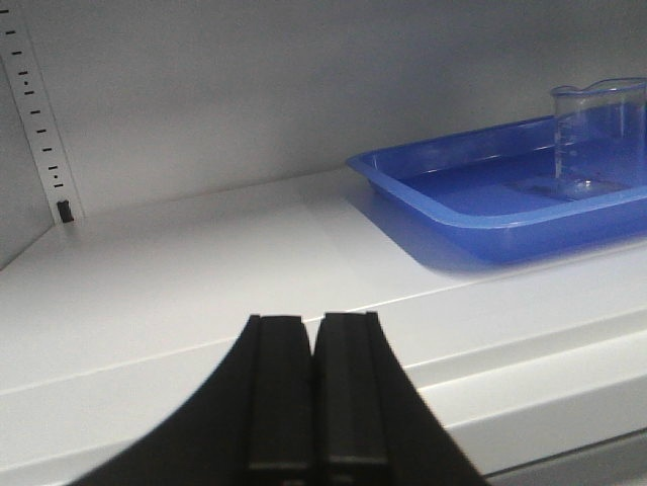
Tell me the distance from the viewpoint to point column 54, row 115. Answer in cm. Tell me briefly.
It's about 52.5 cm away.

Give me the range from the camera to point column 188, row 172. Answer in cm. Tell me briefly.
56.5 cm, roughly.

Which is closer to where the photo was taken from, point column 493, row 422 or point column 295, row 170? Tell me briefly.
Point column 493, row 422, I think.

